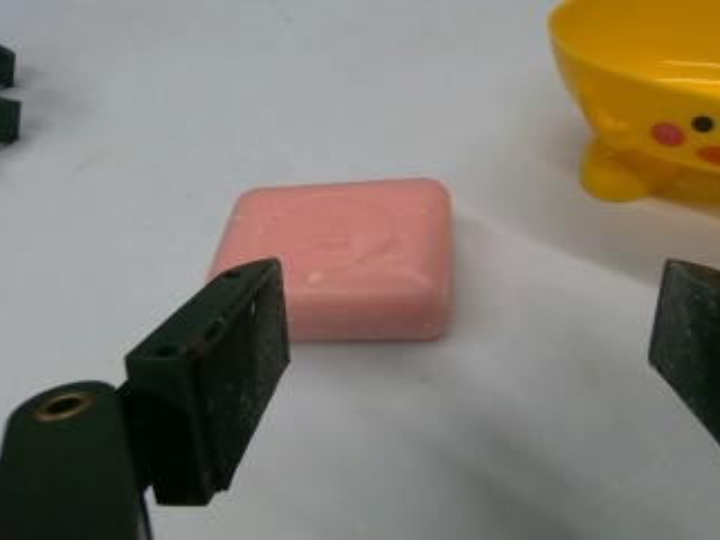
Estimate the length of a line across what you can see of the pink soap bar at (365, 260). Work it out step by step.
Actual size ≈ 7.5 cm
Endpoints: (212, 266), (452, 257)
Size in the image = √((452 − 212)² + (266 − 257)²) = 240 px
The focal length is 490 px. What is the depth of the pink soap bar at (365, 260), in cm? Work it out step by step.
Depth = focal length × actual size / size in the image = 490 × 7.5 / 240 = 15.3 cm
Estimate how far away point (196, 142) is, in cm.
24.1
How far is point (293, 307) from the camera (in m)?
0.145
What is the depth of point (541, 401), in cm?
14.4
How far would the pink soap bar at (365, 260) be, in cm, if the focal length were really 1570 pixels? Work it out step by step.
Depth = focal length × actual size / size in the image = 1570 × 7.5 / 240 = 49.1 cm
